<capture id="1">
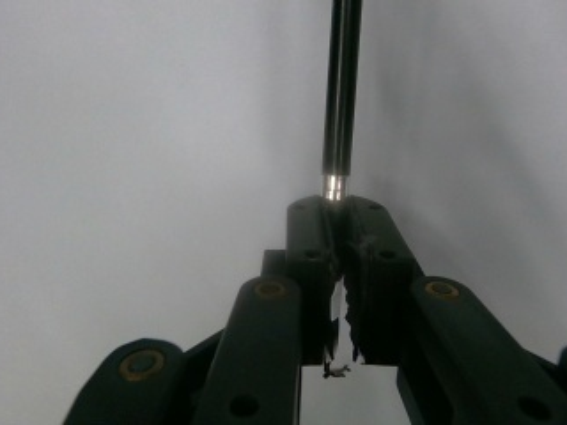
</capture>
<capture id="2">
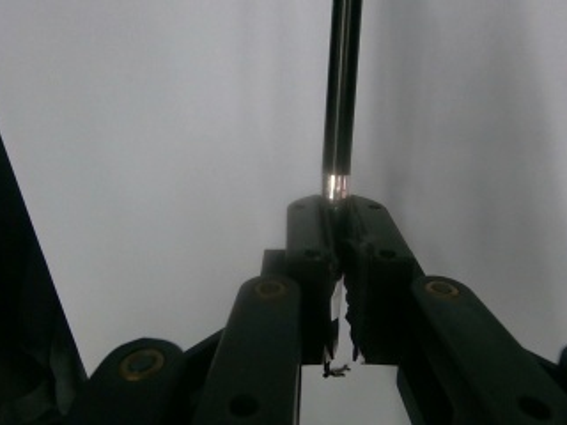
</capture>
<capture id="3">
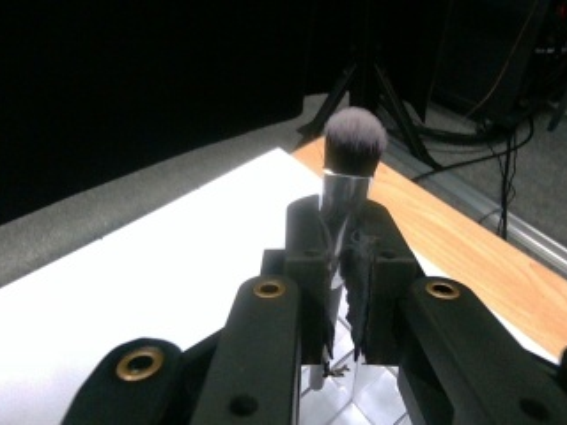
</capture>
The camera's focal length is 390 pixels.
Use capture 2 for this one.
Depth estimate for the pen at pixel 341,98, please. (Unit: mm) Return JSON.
{"answer_mm": 82}

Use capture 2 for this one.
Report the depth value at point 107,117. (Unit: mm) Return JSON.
{"answer_mm": 171}

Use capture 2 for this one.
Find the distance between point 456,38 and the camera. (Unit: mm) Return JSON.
{"answer_mm": 154}

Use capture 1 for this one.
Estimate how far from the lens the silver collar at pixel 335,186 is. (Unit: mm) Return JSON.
{"answer_mm": 88}

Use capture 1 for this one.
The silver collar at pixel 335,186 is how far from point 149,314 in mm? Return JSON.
{"answer_mm": 94}

